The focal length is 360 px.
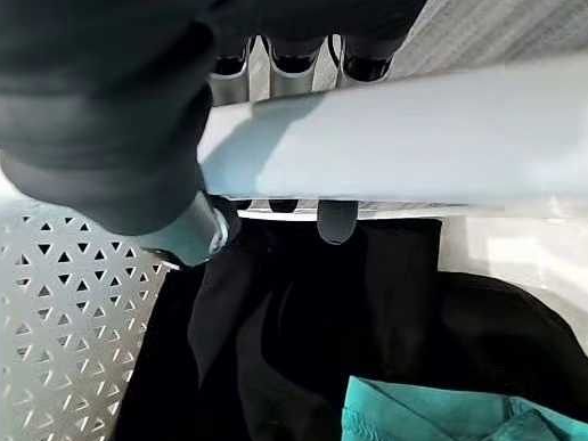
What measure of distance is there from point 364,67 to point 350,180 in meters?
0.047

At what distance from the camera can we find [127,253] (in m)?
0.190

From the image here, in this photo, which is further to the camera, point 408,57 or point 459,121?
point 408,57

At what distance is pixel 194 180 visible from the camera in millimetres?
76

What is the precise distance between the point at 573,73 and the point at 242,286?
0.177m

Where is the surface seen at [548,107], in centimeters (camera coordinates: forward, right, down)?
(6.5, 4.3, -1.9)

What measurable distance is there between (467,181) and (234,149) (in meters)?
0.053

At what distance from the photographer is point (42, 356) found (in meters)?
0.159

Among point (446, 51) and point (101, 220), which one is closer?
point (101, 220)

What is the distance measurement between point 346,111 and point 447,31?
75.4 centimetres

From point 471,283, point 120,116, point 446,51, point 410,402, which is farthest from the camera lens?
point 446,51

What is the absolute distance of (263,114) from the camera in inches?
3.42

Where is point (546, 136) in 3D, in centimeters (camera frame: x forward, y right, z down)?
(6.5, 4.3, -1.5)

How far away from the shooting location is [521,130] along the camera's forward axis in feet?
0.217

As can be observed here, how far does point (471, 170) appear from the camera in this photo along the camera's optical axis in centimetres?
7.2

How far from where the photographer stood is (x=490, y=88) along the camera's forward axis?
0.225ft

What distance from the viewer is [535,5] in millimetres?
589

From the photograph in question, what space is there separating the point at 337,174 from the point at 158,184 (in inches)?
1.55

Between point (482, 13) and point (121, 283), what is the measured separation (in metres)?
0.737

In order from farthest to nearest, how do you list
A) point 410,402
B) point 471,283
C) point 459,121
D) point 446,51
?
1. point 446,51
2. point 471,283
3. point 410,402
4. point 459,121

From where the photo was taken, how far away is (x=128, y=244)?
0.187m

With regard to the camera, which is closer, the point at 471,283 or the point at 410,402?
the point at 410,402

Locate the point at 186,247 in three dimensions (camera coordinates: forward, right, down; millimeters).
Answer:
(89, -27, 7)
